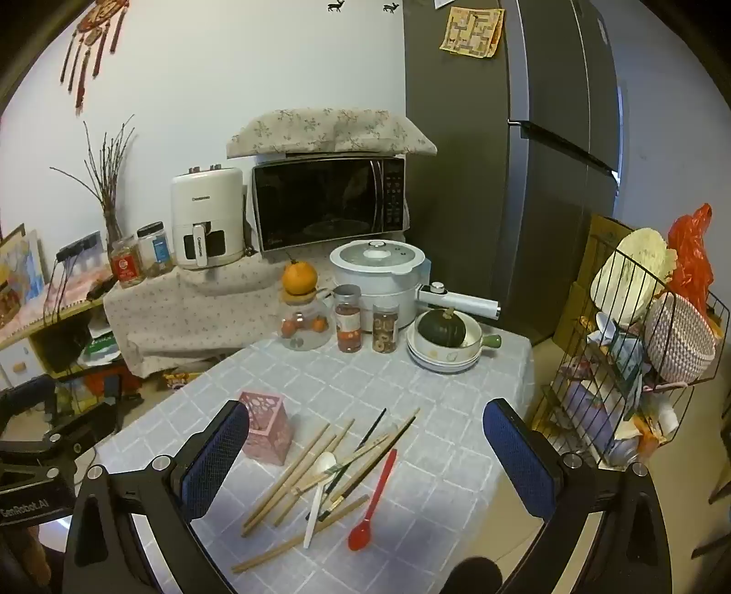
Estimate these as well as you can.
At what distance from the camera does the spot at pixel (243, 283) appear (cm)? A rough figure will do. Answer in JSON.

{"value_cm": 77}

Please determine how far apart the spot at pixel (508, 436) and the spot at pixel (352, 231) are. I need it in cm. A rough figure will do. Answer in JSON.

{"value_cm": 79}

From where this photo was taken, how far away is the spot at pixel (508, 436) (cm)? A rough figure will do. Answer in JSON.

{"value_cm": 9}

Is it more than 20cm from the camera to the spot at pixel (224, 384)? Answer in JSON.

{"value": true}

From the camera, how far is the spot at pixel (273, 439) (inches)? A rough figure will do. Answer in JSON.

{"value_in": 14}

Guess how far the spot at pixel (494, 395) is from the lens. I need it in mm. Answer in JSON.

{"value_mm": 514}

